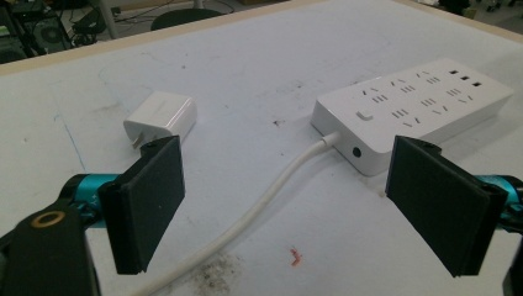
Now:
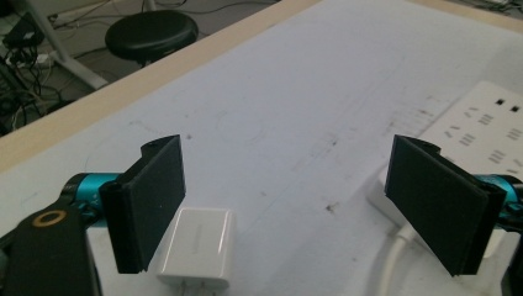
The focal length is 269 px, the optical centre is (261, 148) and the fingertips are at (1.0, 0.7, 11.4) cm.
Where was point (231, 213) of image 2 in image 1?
[191, 100]
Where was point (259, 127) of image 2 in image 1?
[241, 69]
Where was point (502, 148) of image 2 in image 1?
[436, 98]
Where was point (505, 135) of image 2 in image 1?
[444, 91]
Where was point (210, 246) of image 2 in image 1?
[169, 110]
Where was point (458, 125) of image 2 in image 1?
[405, 80]
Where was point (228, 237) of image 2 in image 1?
[184, 113]
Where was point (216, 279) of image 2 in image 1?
[163, 129]
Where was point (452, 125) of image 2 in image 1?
[400, 79]
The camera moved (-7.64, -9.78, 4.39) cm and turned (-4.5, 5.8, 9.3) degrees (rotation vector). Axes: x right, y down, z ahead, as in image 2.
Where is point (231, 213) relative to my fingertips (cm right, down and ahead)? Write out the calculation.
Match in image 1: (191, 100)
Lens distortion: small
With the camera's turn undone = (191, 100) rotated by (4.5, -5.8, -9.3) degrees = (151, 91)
Parallax in y = 91 - 213 = -122 px
Pixels from centre = 91 - 148 = -57 px
Depth = (focal length × move down - pixels from centre × move ahead) / parallax = (269 × (-9.78) - (-57) × 4.39) / (-122) = (-2630.82 - (-250.23)) / (-122) = -2380.59 / (-122) = 19.5 cm
Right of the camera = (x - centre x) × depth / focal length = (231 - 261) × 19.5 / 269 = -2.2 cm
Down from the camera = (y - centre y) × depth / focal length = (213 - 148) × 19.5 / 269 = 4.7 cm
From the fingertips = (right, down, depth) - fingertips = (-2.2, 4.7, 19.5) - (1.0, 0.7, 11.4) = (-3.2, 4.0, 8.1) cm
Between the fingers? no
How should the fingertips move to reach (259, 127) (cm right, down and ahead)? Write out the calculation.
Match in image 1: (241, 69)
Lens distortion: small
With the camera's turn undone = (241, 69) rotated by (4.5, -5.8, -9.3) degrees = (198, 51)
Parallax in y = 51 - 127 = -76 px
Pixels from centre = 51 - 148 = -97 px
Depth = (focal length × move down - pixels from centre × move ahead) / parallax = (269 × (-9.78) - (-97) × 4.39) / (-76) = (-2630.82 - (-425.83)) / (-76) = -2204.99 / (-76) = 29.0 cm
Right of the camera = (x - centre x) × depth / focal length = (259 - 261) × 29.0 / 269 = -0.2 cm
Down from the camera = (y - centre y) × depth / focal length = (127 - 148) × 29.0 / 269 = -2.3 cm
From the fingertips = (right, down, depth) - fingertips = (-0.2, -2.3, 29.0) - (1.0, 0.7, 11.4) = (-1.2, -3.0, 17.6) cm
Between the fingers? no
